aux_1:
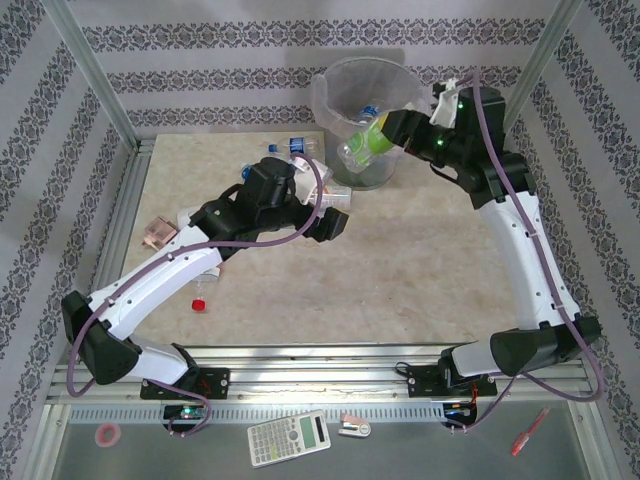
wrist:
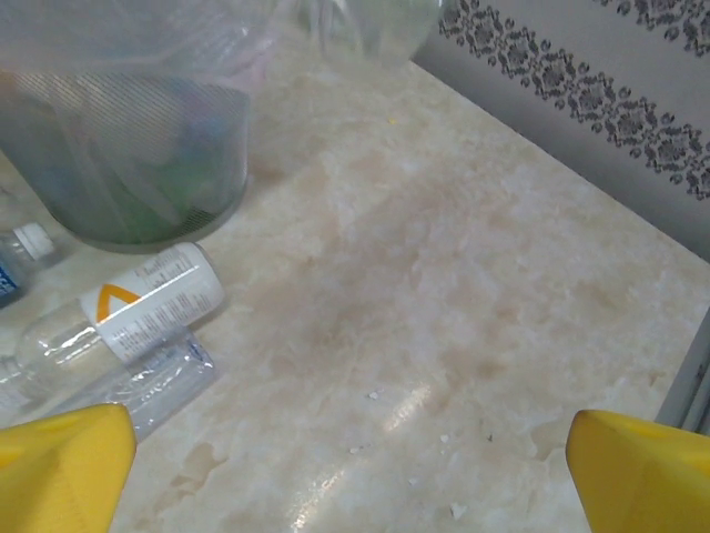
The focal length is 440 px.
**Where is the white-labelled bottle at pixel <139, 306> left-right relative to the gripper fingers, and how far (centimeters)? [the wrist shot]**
left 16.7

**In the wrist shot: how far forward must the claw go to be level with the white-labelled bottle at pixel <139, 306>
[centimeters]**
22.6

